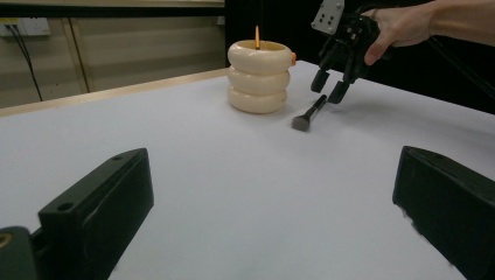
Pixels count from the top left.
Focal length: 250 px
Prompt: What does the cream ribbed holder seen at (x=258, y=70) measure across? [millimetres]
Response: 94 millimetres

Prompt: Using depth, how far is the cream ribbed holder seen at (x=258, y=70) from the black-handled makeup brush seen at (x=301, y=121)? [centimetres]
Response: 9.7 centimetres

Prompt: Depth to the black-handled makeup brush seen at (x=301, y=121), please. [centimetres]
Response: 36.9 centimetres

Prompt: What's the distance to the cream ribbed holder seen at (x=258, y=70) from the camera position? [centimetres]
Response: 36.9 centimetres

